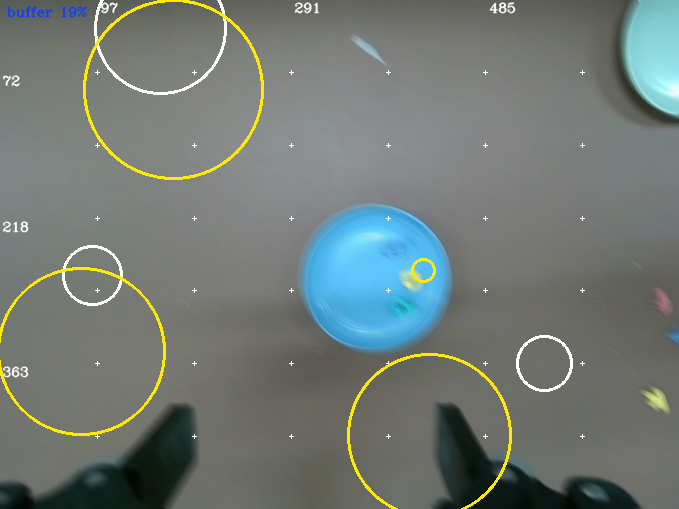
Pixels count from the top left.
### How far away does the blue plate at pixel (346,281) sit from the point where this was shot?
570 millimetres

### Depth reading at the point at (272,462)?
608 millimetres

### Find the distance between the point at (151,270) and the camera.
574 millimetres

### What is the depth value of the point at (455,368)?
591 millimetres

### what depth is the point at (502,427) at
601 millimetres

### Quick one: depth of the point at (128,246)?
570 millimetres

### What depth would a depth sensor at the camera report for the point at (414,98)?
548 millimetres

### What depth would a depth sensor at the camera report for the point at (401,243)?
564 millimetres

